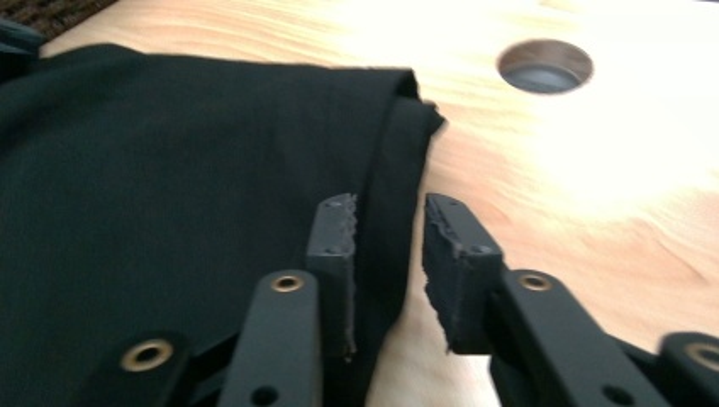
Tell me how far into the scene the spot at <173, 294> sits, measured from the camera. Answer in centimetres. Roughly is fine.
15
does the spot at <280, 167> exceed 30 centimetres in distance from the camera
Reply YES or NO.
NO.
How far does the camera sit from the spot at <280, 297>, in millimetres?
66
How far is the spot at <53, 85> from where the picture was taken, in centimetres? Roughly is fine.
19
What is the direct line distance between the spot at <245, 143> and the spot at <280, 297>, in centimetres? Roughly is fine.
13
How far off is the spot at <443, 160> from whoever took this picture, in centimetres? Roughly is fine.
18
